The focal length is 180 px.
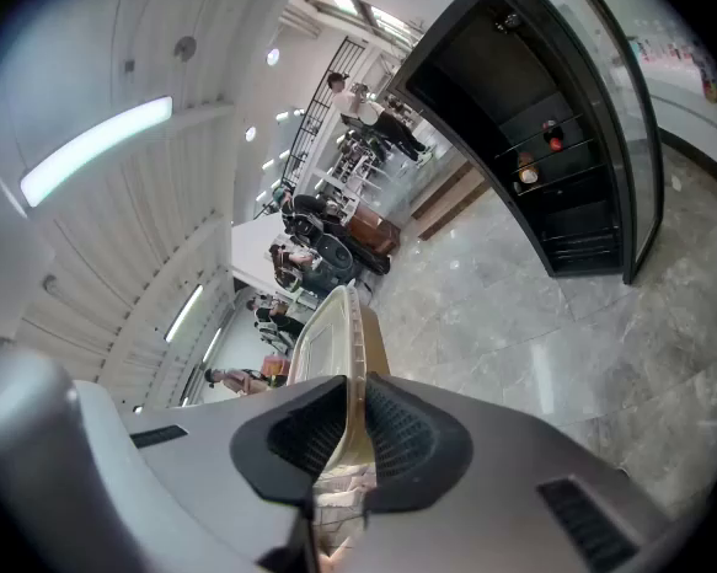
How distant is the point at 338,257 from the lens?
2.153 metres

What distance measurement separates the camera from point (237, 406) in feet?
0.198

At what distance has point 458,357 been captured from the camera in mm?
1108

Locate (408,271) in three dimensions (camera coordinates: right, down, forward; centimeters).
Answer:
(58.1, -17.6, 210.3)

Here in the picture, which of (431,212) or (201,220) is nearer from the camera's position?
(431,212)

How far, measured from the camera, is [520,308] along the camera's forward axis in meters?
0.863

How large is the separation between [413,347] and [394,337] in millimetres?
320

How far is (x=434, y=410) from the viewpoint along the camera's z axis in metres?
0.063

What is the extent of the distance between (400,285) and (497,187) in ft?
5.422

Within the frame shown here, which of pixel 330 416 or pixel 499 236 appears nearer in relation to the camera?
pixel 330 416

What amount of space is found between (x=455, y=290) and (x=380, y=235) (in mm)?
1442

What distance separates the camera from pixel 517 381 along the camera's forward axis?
713mm

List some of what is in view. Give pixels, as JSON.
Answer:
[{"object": "mini fridge", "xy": [546, 127]}, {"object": "container", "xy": [331, 326]}]

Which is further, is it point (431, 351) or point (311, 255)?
point (311, 255)

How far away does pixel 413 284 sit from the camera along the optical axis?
6.273 feet

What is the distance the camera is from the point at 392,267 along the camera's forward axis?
96.81 inches

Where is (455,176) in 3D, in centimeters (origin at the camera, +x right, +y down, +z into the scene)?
(107.7, -121.3, 175.1)

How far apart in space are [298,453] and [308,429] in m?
0.011
